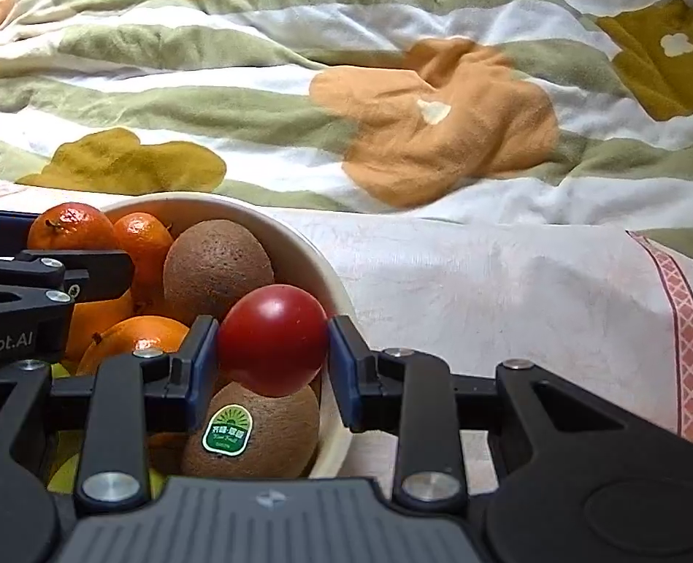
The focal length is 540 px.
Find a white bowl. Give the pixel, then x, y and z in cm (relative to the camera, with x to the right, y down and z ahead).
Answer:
(320, 263), at (-1.2, -0.8, 24.8)

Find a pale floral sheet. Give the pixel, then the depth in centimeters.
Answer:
(517, 307), 26.9 centimeters

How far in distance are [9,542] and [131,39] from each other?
2.605ft

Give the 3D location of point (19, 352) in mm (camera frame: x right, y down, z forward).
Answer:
(-78, 20, 115)

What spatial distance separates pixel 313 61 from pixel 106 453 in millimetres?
674

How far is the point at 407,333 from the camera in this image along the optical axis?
266 millimetres

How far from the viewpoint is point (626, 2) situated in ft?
2.19

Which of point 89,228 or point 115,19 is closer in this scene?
point 89,228

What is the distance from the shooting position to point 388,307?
274mm

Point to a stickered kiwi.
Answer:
[254,431]

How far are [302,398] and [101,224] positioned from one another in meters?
0.10

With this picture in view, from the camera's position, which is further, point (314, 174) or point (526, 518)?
point (314, 174)

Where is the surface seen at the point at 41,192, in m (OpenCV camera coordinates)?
(-0.231, -0.063, 0.365)

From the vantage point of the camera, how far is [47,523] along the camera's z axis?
4.8 centimetres

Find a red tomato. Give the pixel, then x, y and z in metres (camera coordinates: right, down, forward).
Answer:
(272, 350), at (-0.018, 0.017, 0.134)

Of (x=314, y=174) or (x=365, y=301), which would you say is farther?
(x=314, y=174)

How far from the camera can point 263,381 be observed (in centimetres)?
13.6

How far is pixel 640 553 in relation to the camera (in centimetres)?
4.8

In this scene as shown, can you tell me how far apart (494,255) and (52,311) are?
0.741 ft

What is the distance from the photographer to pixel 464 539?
0.178 feet

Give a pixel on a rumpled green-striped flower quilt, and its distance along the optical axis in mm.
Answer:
(261, 44), 666 mm

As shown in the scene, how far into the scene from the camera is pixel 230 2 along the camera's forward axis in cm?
70.9
